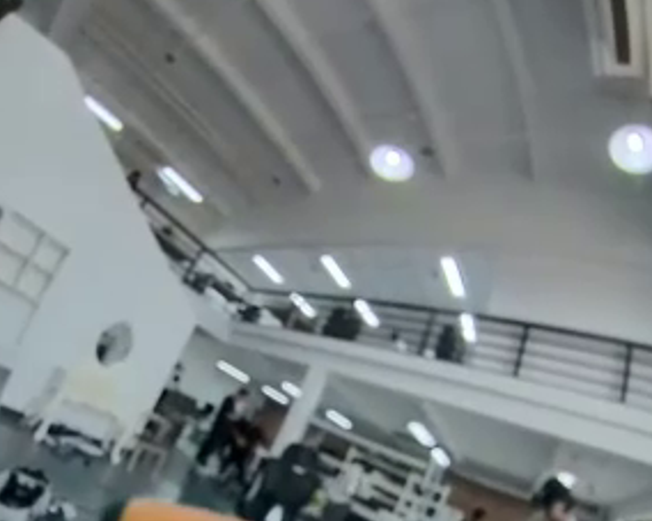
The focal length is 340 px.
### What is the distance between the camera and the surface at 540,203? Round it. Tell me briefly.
Roughly 5.1 m from the viewpoint.

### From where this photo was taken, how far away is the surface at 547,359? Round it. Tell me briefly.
3.7 m from the camera.

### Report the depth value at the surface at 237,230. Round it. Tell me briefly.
Estimated at 8.5 m.

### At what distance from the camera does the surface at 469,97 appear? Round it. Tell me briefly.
Approximately 4.9 m.

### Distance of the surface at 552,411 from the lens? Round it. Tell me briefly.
I'd say 3.0 m.

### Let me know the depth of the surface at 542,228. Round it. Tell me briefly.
It's 4.8 m away.

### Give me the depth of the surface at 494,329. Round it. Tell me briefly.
It's 4.3 m away.

